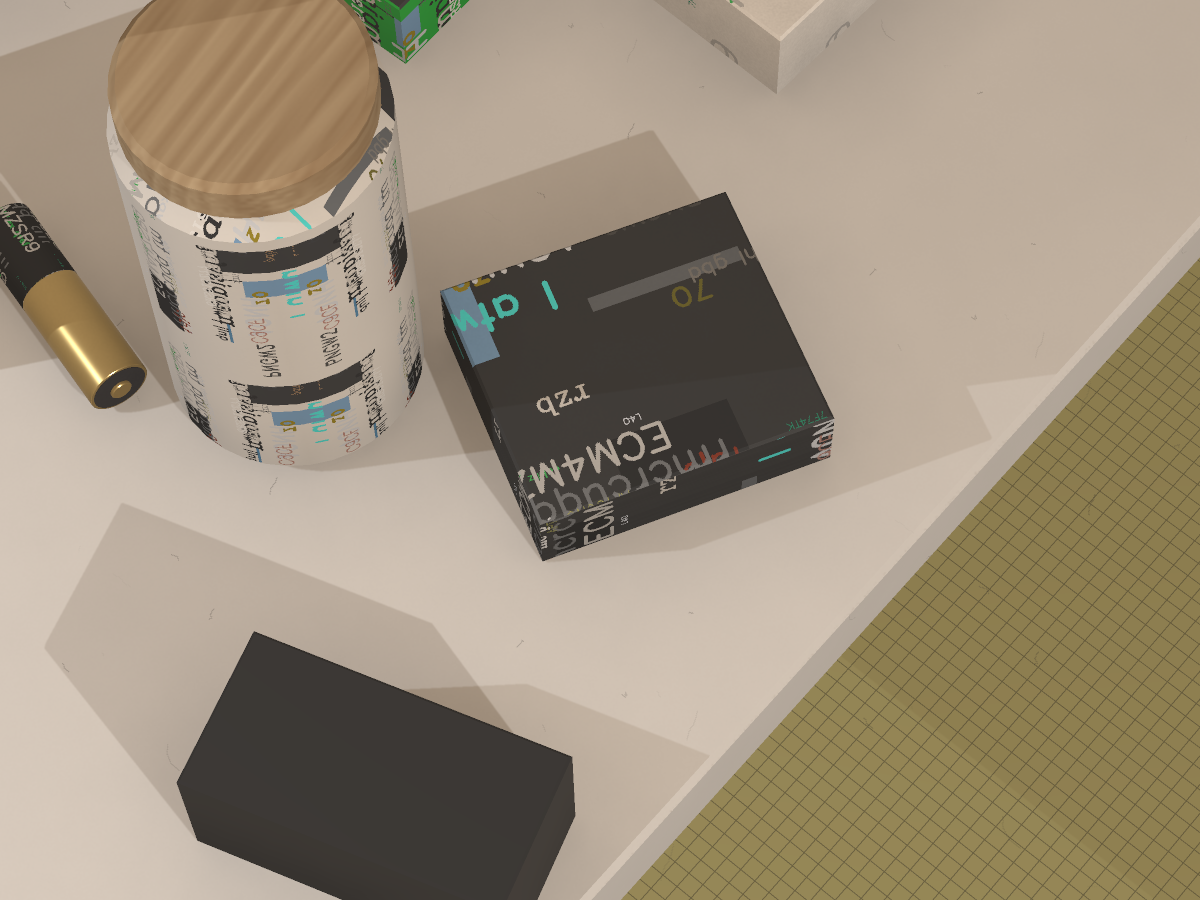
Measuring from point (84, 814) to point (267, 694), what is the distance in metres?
0.071

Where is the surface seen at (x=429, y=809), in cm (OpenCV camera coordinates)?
(-4.3, 9.0, 82.4)

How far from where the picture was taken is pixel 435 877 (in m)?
0.816

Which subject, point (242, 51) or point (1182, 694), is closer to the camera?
point (242, 51)

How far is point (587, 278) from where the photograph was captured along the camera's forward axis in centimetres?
91.4

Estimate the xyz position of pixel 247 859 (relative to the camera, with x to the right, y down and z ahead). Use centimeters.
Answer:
(-9.3, 10.8, 86.3)

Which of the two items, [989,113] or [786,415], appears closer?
[786,415]

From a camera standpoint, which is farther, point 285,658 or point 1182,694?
point 1182,694

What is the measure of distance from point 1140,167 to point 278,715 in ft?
1.012

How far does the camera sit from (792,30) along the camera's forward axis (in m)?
0.946

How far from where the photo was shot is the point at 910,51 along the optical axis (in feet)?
3.203

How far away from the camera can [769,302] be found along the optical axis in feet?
2.985

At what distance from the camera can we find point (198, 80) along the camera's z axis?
79.7 cm

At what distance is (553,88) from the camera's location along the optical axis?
97.2 cm

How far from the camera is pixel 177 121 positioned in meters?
0.792

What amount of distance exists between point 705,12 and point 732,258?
0.090 m

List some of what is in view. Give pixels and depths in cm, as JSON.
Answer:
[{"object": "box", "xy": [372, 786], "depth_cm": 82.7}, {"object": "battery", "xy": [66, 311], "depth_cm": 91.9}]

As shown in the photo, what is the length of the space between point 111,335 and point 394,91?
0.119 metres
